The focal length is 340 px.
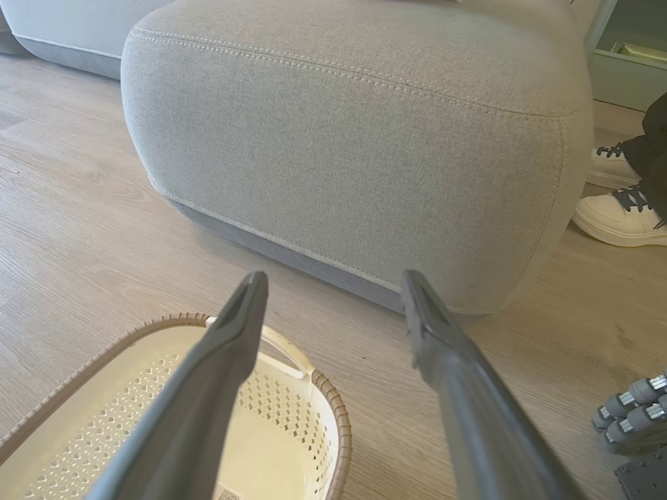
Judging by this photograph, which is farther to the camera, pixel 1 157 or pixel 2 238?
pixel 1 157

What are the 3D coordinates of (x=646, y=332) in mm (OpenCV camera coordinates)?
(513, 136, 527)

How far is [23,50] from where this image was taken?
118.2 centimetres

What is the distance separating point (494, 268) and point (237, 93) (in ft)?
1.050

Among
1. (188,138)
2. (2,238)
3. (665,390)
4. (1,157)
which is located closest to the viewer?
(665,390)

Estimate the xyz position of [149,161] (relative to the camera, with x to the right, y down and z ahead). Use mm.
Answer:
(-266, -128, 491)

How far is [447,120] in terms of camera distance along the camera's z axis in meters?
0.278

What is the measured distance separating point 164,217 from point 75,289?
0.627ft

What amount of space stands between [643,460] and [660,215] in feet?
1.751

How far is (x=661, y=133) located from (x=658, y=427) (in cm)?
64.6

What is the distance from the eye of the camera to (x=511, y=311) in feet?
1.795

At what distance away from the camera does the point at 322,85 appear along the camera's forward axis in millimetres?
311

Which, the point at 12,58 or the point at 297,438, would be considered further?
the point at 12,58

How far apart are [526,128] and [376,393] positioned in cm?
34.6

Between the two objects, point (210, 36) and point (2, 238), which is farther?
point (2, 238)

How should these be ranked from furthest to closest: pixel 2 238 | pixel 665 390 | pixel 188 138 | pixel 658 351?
pixel 2 238, pixel 658 351, pixel 188 138, pixel 665 390

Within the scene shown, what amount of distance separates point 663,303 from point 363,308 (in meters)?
0.549

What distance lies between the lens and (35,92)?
1015mm

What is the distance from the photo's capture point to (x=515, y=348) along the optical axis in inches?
19.59

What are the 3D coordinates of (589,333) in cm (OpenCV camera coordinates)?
(40.6, 13.4, 52.1)

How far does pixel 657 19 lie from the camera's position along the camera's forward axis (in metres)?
1.100

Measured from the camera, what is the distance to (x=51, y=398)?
267mm

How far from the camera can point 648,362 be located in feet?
1.601
